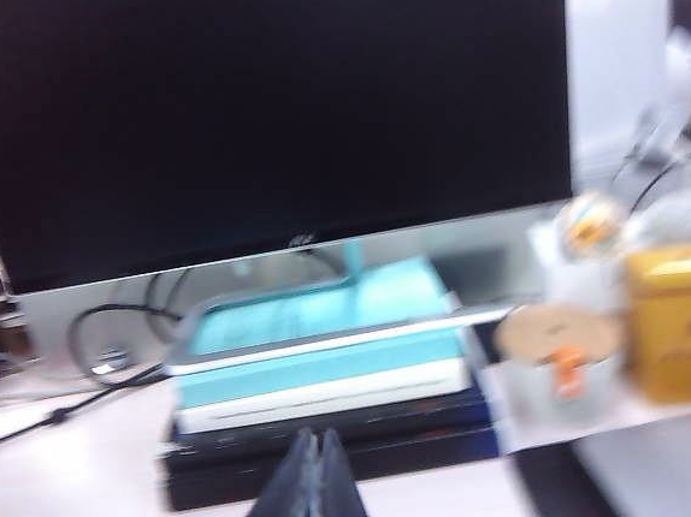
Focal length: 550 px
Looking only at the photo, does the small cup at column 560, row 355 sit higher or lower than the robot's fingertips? Higher
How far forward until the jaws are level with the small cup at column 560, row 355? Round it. 0.27 m
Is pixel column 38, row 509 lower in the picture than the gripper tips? Yes
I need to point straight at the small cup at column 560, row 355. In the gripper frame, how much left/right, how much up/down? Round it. Right by 0.15 m / down by 0.24 m
